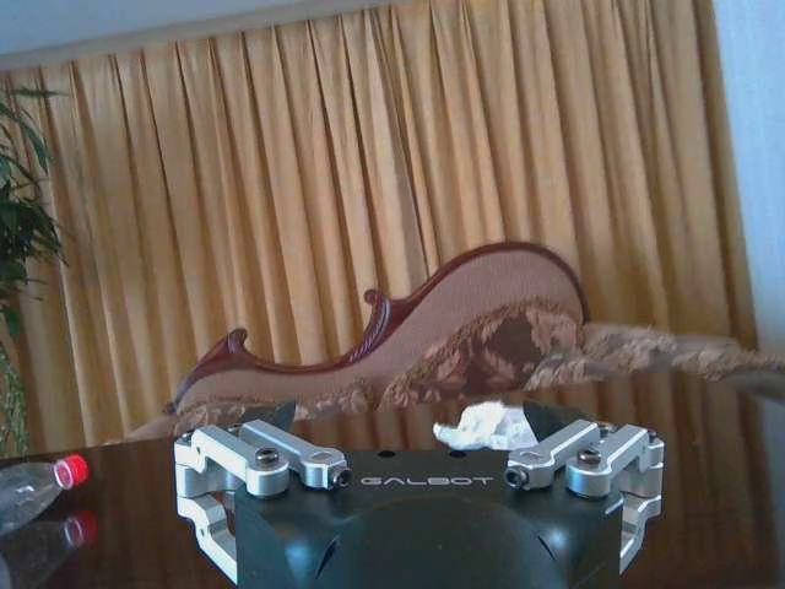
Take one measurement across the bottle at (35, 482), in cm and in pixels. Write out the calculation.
Real span ≈ 4.8 cm
Endpoints: (25, 463), (47, 506)
Apparent span = √((47 − 25)² + (506 − 463)²) = 48 px
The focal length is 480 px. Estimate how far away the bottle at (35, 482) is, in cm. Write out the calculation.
Distance from the camera = focal length × real span / apparent span = 480 × 4.8 / 48 = 48.0 cm
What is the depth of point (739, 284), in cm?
232.3
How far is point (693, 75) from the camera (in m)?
2.313
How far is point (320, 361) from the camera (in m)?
2.411
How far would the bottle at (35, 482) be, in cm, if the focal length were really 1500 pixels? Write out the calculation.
Distance from the camera = focal length × real span / apparent span = 1500 × 4.8 / 48 = 150.0 cm
